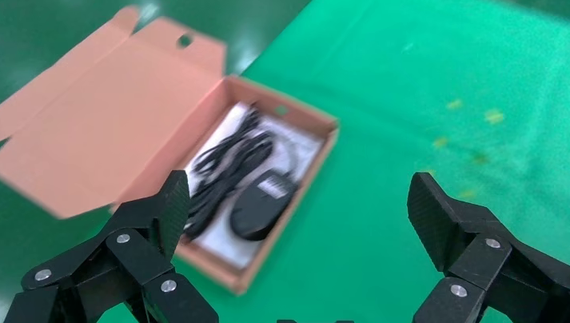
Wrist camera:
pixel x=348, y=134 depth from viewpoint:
48cm
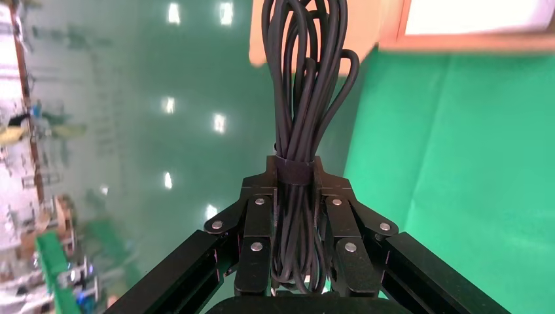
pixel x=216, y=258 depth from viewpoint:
10cm
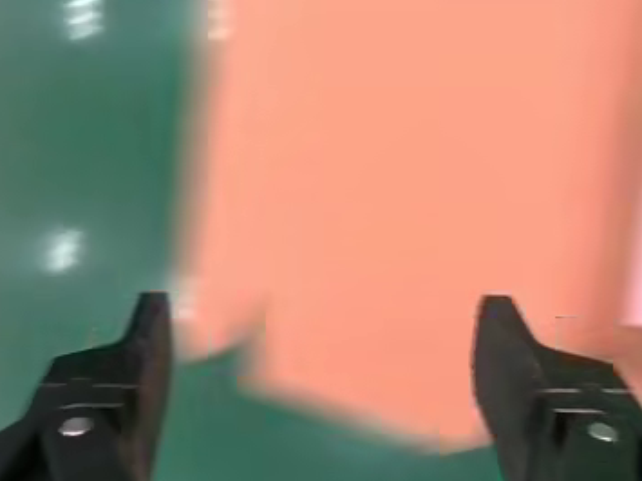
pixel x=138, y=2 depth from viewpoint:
58cm
